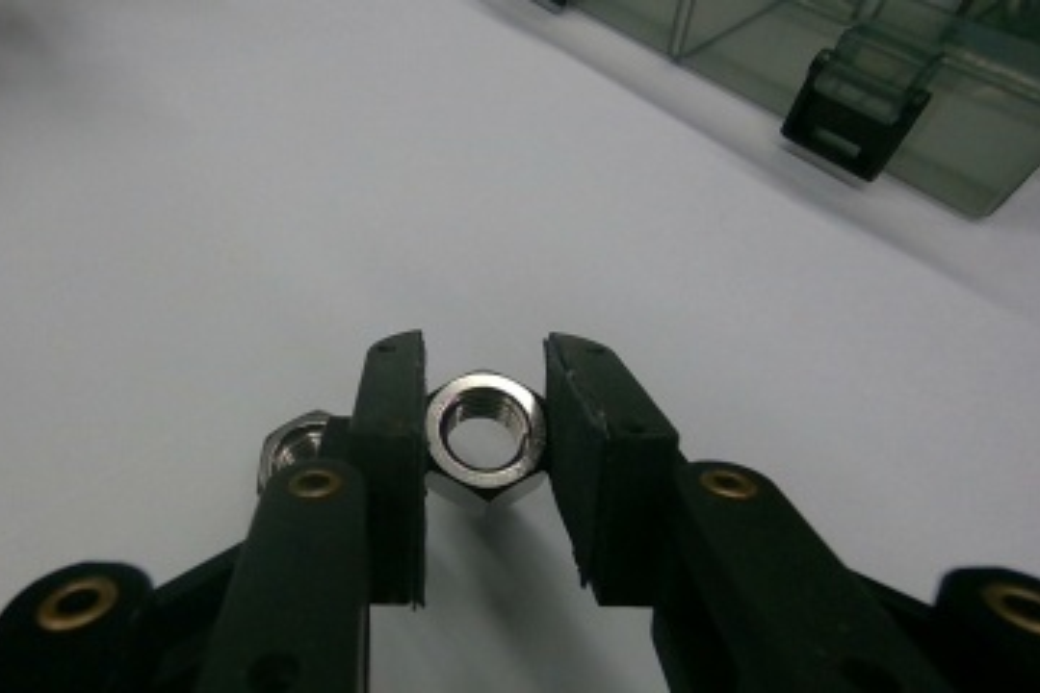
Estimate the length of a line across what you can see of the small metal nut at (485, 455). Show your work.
Actual size ≈ 2.0 cm
Opposite edges: (485, 373), (485, 509)
Size in the image = 509 - 373 = 136 px
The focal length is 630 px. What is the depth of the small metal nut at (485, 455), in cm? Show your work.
Distance from the camera = focal length × actual size / size in the image = 630 × 2.0 / 136 = 9.3 cm
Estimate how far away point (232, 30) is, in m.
0.23
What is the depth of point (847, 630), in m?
0.05
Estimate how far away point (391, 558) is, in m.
0.07
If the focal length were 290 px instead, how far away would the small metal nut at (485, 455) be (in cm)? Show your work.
Distance from the camera = focal length × actual size / size in the image = 290 × 2.0 / 136 = 4.3 cm
